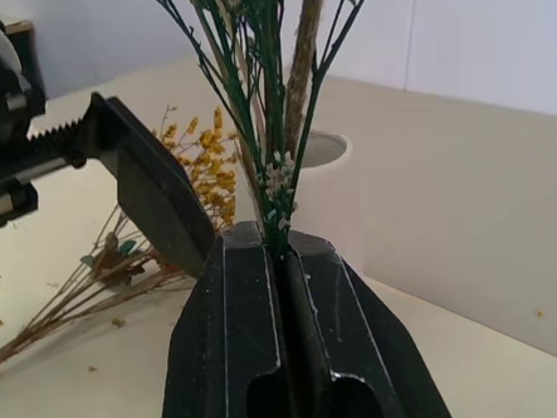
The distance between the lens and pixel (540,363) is 0.32 meters.
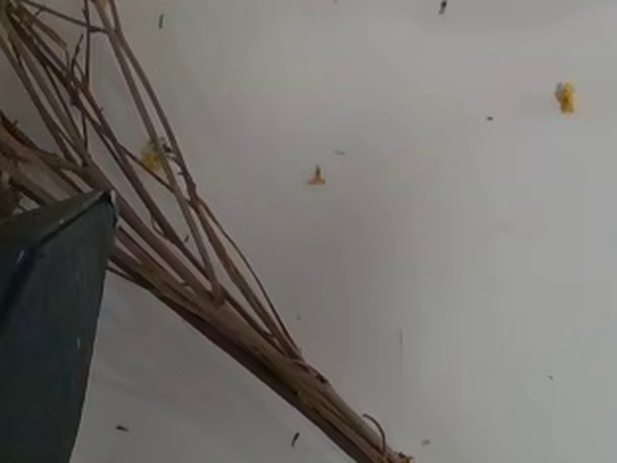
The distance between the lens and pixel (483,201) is 0.19 meters.
